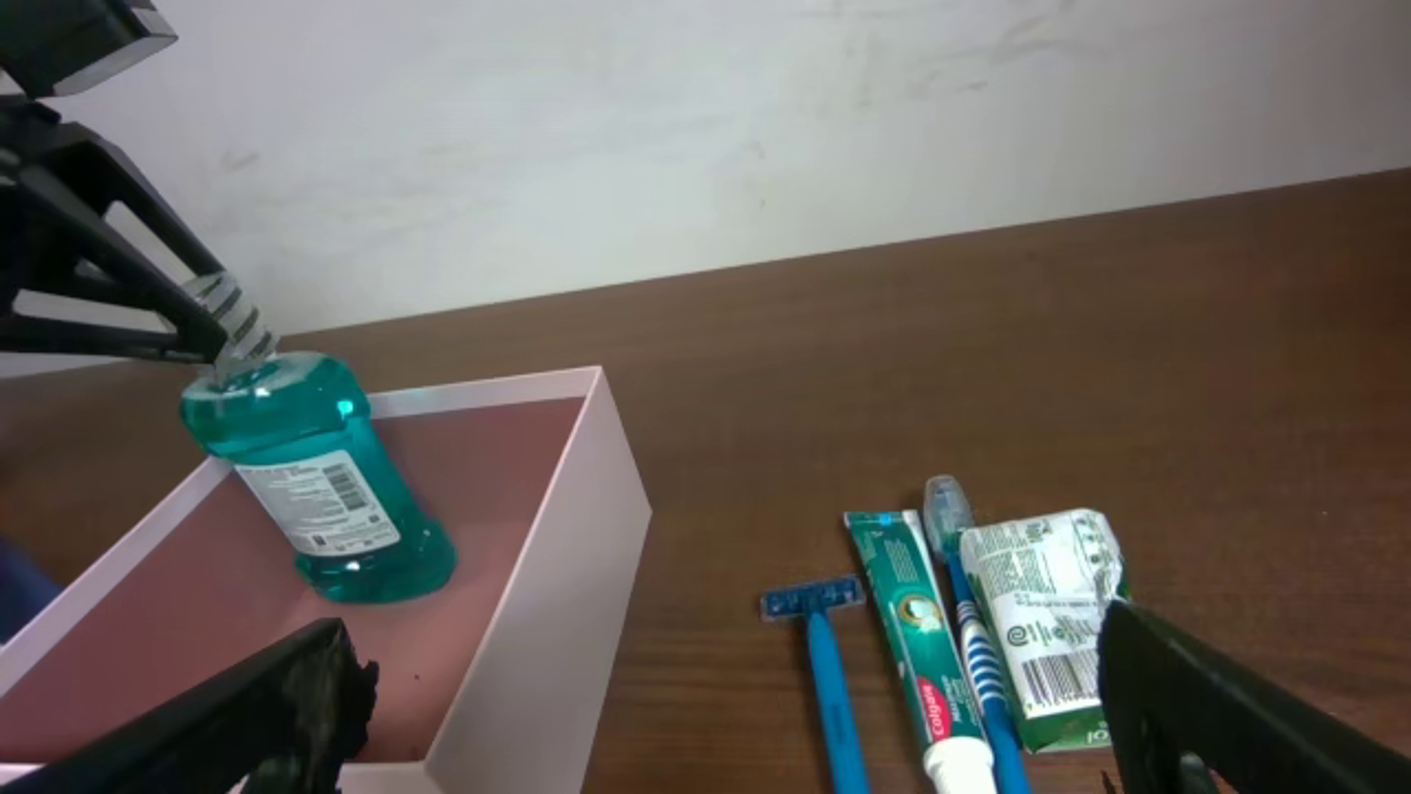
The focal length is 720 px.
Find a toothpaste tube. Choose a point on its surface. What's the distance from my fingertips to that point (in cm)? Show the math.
Where the fingertips would meet: at (697, 657), depth ~ 9.5 cm
Toothpaste tube: at (957, 759), depth ~ 21.9 cm
Ahead = object depth - fingertip depth = 21.9 - 9.5 = 12.4 cm
Right of the fingertips ~ 8.0 cm
Down from the fingertips ~ 7.8 cm
Total distance = sqrt(ahead**2 + right**2 + down**2) = sqrt(12.4**2 + 8.0**2 + 7.8**2) = 16.7 cm
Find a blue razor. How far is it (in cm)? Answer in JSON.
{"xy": [805, 603], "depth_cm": 29.6}
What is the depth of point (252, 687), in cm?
7.3
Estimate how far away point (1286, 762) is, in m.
0.059
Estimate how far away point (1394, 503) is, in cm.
28.5
